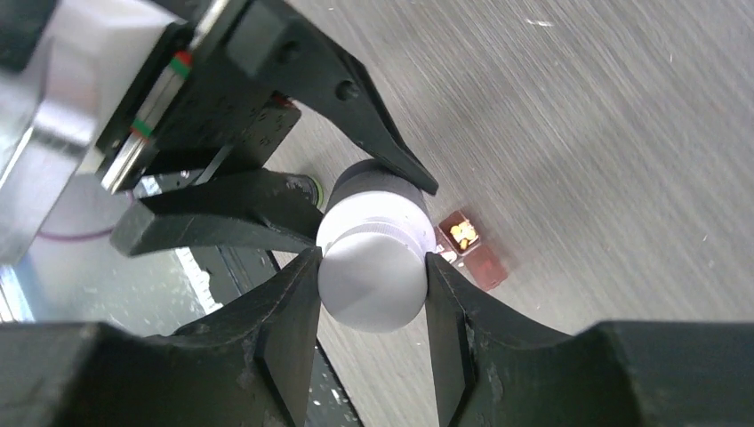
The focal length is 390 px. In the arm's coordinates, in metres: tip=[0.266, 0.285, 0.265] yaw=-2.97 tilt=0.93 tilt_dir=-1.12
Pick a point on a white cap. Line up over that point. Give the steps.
White cap: at (375, 240)
Where the gripper would land: (371, 258)
Gap right in the picture ≈ 0.009 m
Gap up in the picture ≈ 0.009 m
Picture right, in the arm's axes = (cos(yaw), sin(yaw)) = (cos(-2.97), sin(-2.97)) = (-0.985, -0.171)
Picture up, in the arm's axes = (-sin(yaw), cos(yaw)) = (0.171, -0.985)
Move = gap right · picture right + gap up · picture up = 0.009 · (-0.985, -0.171) + 0.009 · (0.171, -0.985) = (-0.007, -0.010) m
Target = tip + move = (0.266, 0.285) + (-0.007, -0.010) = (0.259, 0.275) m
Length of the move = √((-0.007)² + (-0.010)²) = 0.012 m
Lined up already (within 0.02 m)? 0.012 < 0.02, so yes
